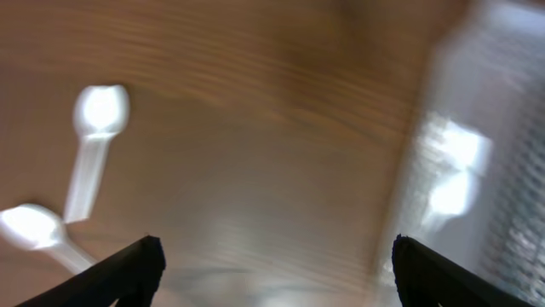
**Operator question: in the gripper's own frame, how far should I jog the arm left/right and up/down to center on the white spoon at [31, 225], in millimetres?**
Shift 302 mm left and 157 mm down.

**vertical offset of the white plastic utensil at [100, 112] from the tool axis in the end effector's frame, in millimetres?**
Go 30 mm down.

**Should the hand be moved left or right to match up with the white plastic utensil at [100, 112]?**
Left, judging by the image.

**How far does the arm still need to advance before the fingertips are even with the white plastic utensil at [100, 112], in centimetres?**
25.4 cm or so.

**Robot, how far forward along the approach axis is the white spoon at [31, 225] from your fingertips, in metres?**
Around 0.194 m to go.

